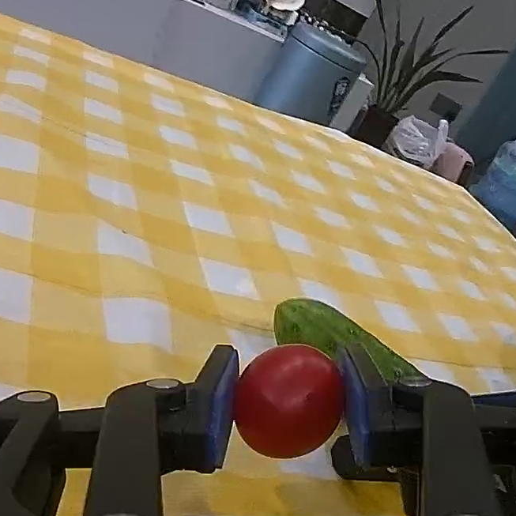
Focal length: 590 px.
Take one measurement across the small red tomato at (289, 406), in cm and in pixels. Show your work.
Physical span ~ 2.7 cm
Opposite edges: (289, 344), (289, 458)
Span in the image = 458 - 344 = 114 px
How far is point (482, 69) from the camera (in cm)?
247.0
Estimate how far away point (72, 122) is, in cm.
36.1
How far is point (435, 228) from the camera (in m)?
0.572
